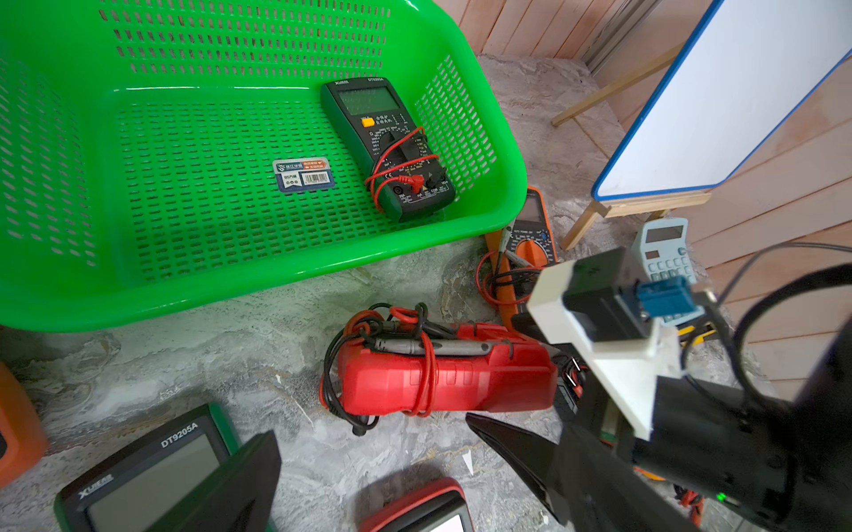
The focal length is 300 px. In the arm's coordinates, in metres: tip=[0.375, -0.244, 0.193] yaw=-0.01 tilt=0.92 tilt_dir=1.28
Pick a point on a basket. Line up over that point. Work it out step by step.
Basket: at (253, 273)
Going straight down, the gripper lands at: (354, 423)
Error right in the picture ≈ -0.071 m
Error up in the picture ≈ 0.075 m
Picture right, in the arm's axes = (cos(yaw), sin(yaw)) = (cos(-0.01), sin(-0.01)) = (1.000, -0.010)
Picture up, in the arm's axes = (-sin(yaw), cos(yaw)) = (0.010, 1.000)
Move = error right × picture right + error up × picture up = -0.071 × (1.000, -0.010) + 0.075 × (0.010, 1.000) = (-0.070, 0.076) m
Goal = tip + move = (0.375, -0.244) + (-0.070, 0.076) = (0.305, -0.168) m
Length of the move = √((-0.070)² + 0.076²) = 0.103 m
Lined up already (within 0.02 m)? 0.103 ≥ 0.02, so no
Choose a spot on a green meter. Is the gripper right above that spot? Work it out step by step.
Green meter: at (387, 148)
Going straight down, the gripper lands at: (354, 423)
Error right in the picture ≈ 0.013 m
Error up in the picture ≈ 0.233 m
Picture right, in the arm's axes = (cos(yaw), sin(yaw)) = (cos(-0.01), sin(-0.01)) = (1.000, -0.010)
Picture up, in the arm's axes = (-sin(yaw), cos(yaw)) = (0.010, 1.000)
Move = error right × picture right + error up × picture up = 0.013 × (1.000, -0.010) + 0.233 × (0.010, 1.000) = (0.015, 0.233) m
Goal = tip + move = (0.375, -0.244) + (0.015, 0.233) = (0.390, -0.011) m
Length of the move = √(0.015² + 0.233²) = 0.233 m
Lined up (within 0.02 m)? 0.233 ≥ 0.02, so no
